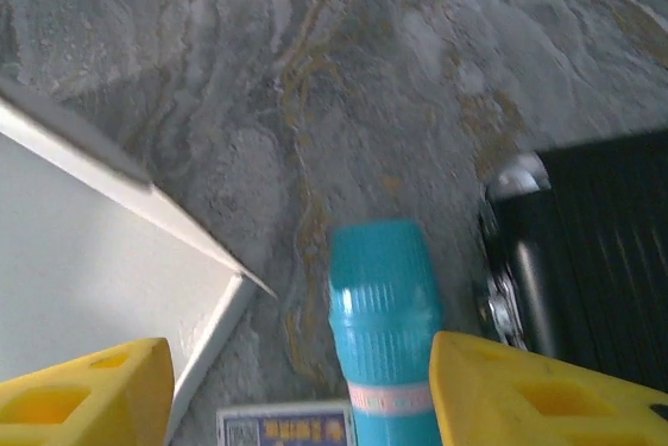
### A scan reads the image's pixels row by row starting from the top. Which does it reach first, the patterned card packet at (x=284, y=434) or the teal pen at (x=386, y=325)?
The teal pen.

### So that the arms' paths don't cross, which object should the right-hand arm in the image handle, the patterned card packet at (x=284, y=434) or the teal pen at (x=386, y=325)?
The teal pen.

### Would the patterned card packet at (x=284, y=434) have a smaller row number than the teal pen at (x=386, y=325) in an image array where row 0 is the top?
No.

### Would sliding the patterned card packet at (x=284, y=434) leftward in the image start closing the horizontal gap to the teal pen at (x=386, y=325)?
No.

